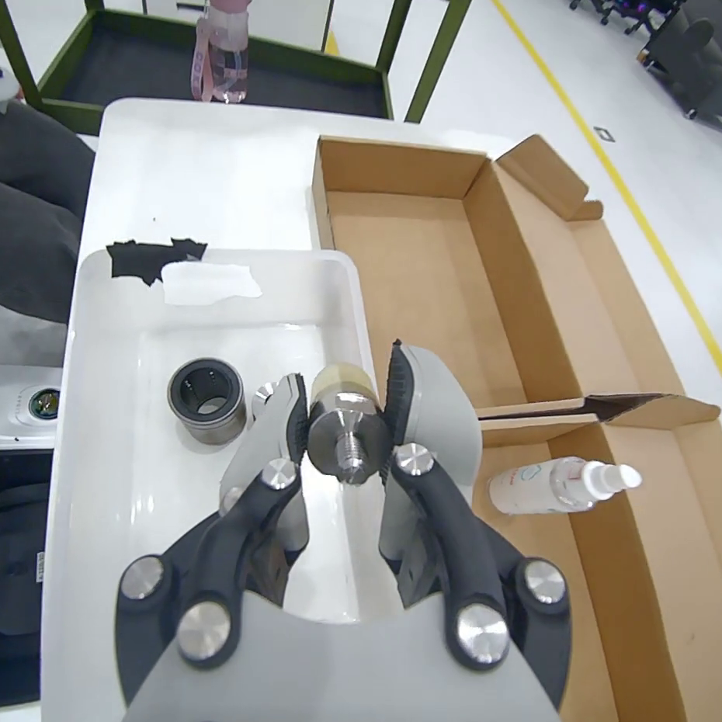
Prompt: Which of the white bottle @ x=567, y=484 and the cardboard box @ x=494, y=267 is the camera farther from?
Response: cardboard box

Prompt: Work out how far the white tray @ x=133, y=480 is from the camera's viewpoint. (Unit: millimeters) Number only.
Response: 293

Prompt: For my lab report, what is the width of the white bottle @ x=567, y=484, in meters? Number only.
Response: 0.040

